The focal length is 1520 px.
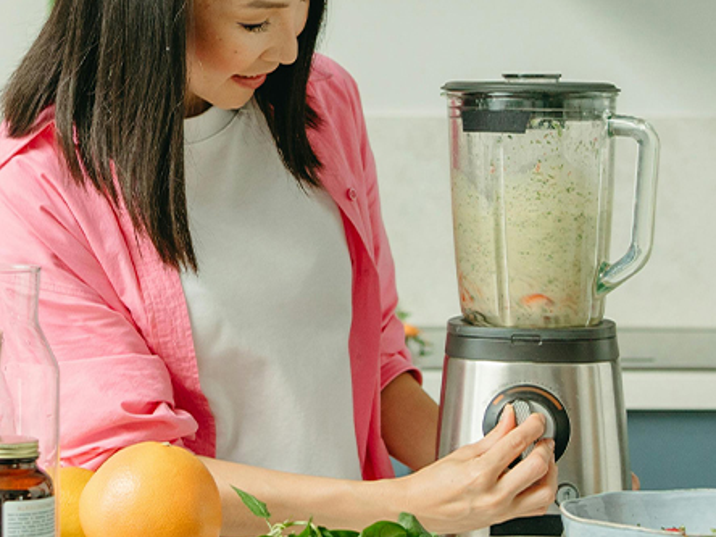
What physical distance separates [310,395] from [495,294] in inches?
12.0

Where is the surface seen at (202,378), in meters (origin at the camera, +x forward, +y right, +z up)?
(1.50, -0.15, -0.11)

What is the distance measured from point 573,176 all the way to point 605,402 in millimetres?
206

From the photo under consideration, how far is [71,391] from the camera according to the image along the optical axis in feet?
4.39

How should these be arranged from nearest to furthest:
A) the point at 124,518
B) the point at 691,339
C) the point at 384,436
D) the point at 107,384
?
the point at 124,518
the point at 107,384
the point at 384,436
the point at 691,339

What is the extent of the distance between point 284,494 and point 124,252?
0.30 metres

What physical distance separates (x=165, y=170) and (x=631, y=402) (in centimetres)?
105

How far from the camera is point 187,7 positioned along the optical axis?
1.35 m

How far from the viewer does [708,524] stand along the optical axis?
1.14 m

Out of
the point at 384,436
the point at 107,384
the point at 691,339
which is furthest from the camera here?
the point at 691,339

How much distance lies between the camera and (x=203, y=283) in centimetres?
149

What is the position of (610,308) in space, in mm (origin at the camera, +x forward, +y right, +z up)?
(2794, 467, -75)

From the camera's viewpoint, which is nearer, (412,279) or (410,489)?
(410,489)

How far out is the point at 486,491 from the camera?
1192 mm

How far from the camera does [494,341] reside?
1251 mm

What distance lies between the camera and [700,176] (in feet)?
9.16

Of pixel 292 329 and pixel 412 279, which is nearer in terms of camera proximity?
pixel 292 329

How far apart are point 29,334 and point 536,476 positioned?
0.42 meters

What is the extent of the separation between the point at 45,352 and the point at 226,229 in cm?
51

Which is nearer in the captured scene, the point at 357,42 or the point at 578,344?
the point at 578,344

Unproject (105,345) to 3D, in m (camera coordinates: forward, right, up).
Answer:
(1.36, -0.22, -0.07)

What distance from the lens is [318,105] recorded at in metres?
1.63

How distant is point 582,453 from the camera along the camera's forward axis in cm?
125
